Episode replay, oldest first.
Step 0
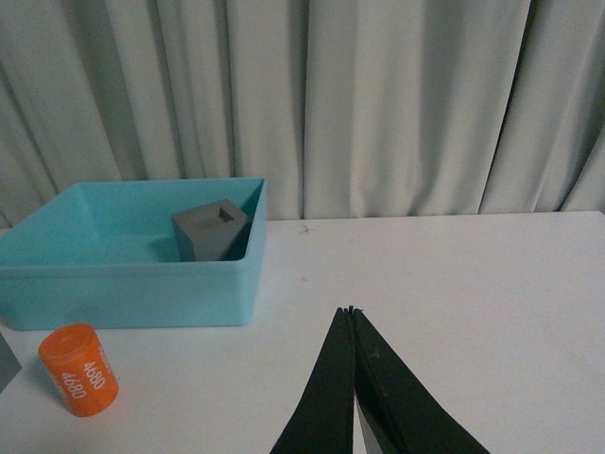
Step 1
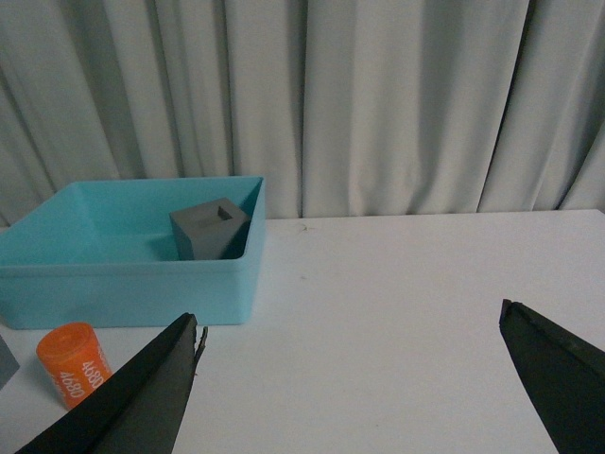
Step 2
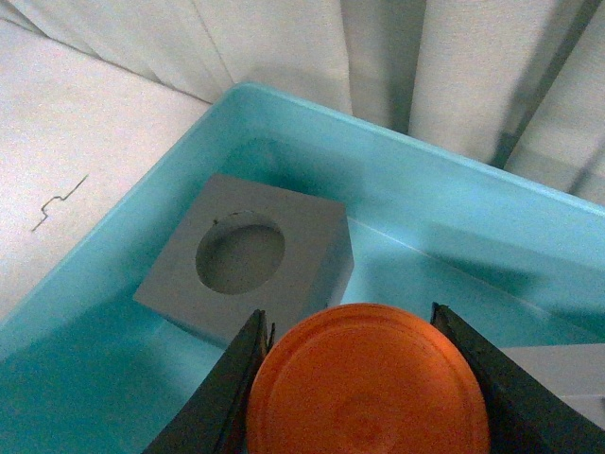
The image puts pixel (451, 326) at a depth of 8.3 cm.
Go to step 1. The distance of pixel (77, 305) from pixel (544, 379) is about 48.0 cm.
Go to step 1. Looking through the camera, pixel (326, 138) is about 59.8 cm away.
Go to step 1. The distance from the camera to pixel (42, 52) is 52.2 cm.
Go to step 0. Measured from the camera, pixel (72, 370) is 33.0 cm away.
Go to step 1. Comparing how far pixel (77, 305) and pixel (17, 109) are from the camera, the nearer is pixel (77, 305).
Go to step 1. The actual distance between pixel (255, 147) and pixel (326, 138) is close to 11.6 cm.
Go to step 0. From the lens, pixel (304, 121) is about 59.8 cm away.
